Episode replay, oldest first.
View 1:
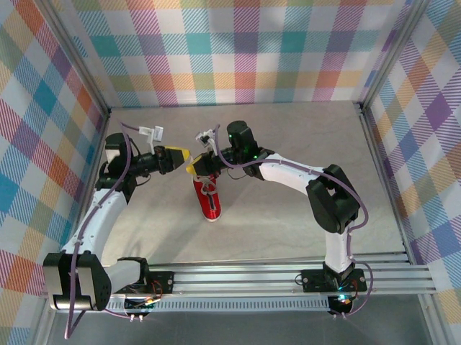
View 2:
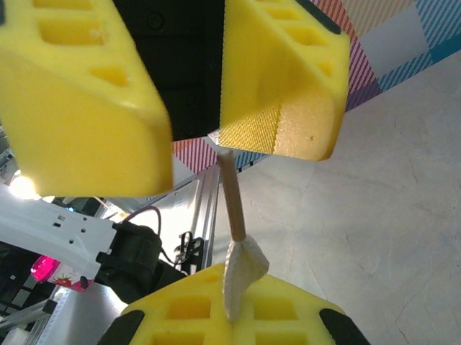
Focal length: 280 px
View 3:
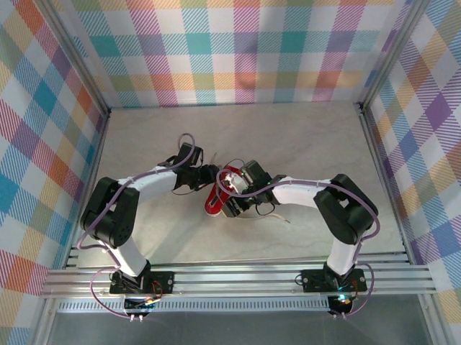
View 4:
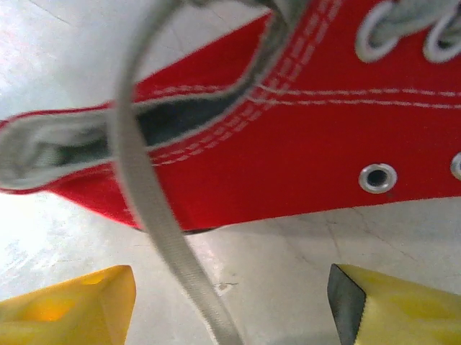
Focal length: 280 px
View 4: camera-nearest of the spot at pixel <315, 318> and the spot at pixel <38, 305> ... The spot at pixel <38, 305>.
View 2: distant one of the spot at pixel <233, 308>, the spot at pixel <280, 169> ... The spot at pixel <280, 169>.
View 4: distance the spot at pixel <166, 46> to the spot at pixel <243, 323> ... 14.1 cm.
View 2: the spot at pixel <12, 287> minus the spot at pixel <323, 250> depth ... 220.3 cm.
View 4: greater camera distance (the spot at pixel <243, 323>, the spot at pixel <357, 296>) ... The spot at pixel <243, 323>.
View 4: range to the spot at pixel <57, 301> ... 7.1 cm.
